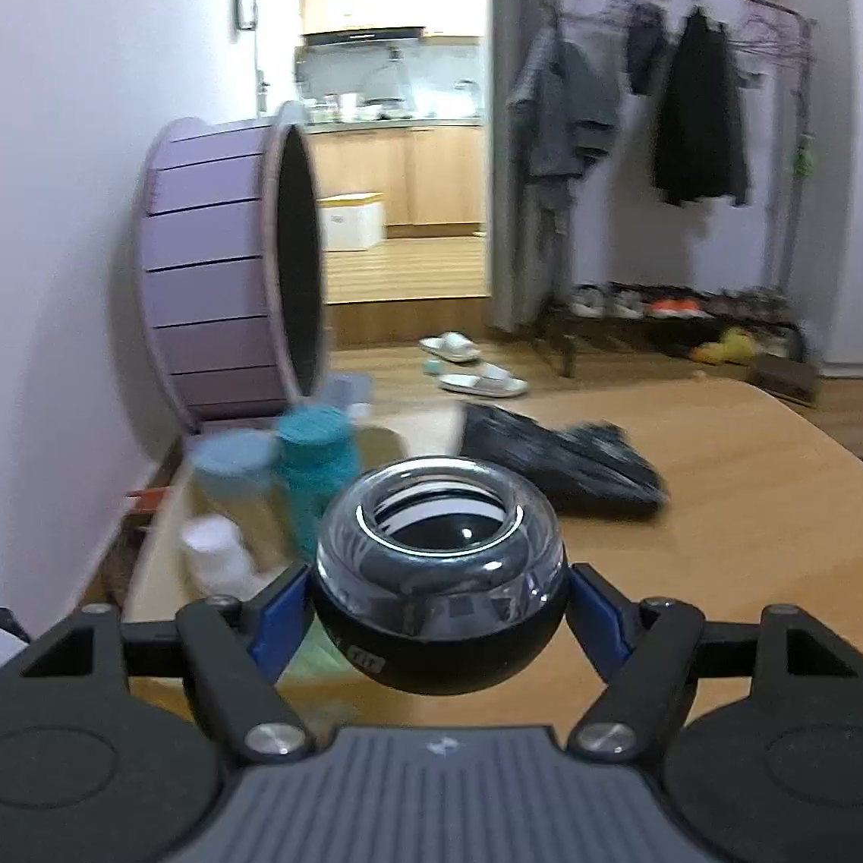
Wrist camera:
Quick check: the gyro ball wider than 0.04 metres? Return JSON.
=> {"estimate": true}
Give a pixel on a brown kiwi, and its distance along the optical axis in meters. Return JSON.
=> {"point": null, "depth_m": null}
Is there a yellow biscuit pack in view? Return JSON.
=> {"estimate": false}
